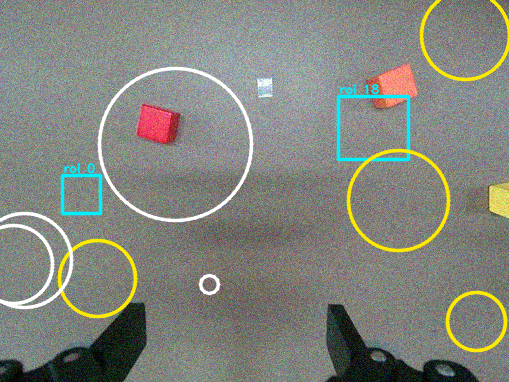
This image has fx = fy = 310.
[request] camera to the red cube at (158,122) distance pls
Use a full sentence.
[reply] From where the picture was taken, the red cube at (158,122) is about 46.8 cm away.
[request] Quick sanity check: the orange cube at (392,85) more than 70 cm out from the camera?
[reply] no
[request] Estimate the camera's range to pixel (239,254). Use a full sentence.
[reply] From the viewpoint of this photo, pixel (239,254) is 57.1 cm away.
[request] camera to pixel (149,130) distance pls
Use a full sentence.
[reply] From the lens, pixel (149,130) is about 47.1 cm away.
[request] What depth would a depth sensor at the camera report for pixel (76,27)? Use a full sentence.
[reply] The image puts pixel (76,27) at a depth of 47.5 cm.
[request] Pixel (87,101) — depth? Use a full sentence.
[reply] The distance between the lens and pixel (87,101) is 50.2 cm.
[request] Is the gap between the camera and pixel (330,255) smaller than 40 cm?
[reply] no
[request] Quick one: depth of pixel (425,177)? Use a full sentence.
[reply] Pixel (425,177) appears at a camera distance of 54.2 cm.
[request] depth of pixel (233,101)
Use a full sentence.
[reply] From the viewpoint of this photo, pixel (233,101) is 50.6 cm away.
